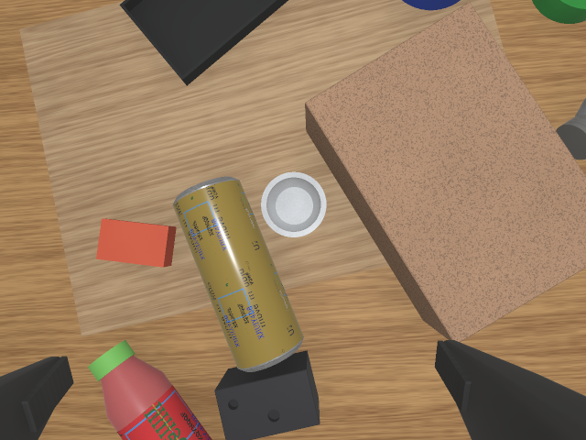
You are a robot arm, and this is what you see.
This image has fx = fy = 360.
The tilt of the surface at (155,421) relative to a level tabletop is 33 degrees.
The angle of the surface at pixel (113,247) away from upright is 90 degrees.
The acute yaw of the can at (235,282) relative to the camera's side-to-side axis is 67 degrees.
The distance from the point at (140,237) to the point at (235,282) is 10 centimetres.
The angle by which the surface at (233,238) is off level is 23 degrees.
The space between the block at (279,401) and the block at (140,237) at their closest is 10 centimetres.
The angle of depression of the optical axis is 86 degrees.
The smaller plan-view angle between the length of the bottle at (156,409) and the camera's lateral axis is 52 degrees.
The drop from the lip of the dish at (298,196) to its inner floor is 1 centimetre.
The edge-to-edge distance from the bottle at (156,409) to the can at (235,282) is 5 centimetres.
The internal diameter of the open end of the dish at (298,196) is 4 centimetres.
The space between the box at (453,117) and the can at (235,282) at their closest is 7 centimetres.
